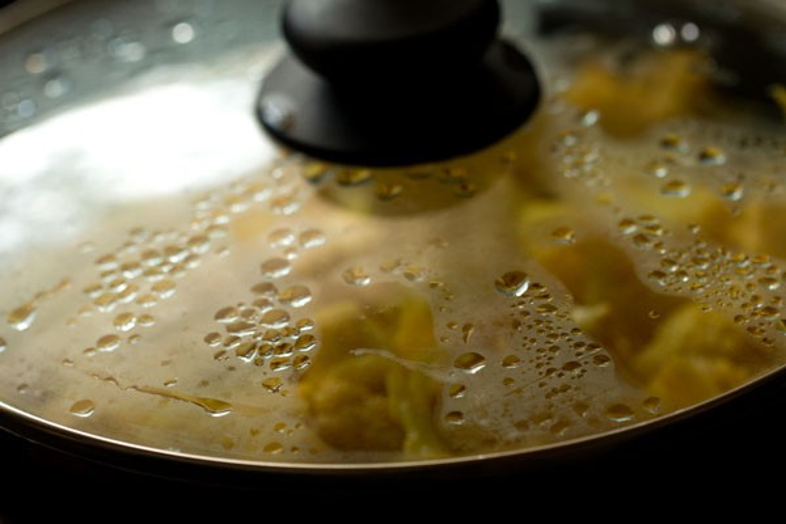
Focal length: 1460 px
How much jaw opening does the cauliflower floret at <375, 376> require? Approximately 4.2 centimetres.
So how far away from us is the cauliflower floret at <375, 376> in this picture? Approximately 38.6 centimetres.
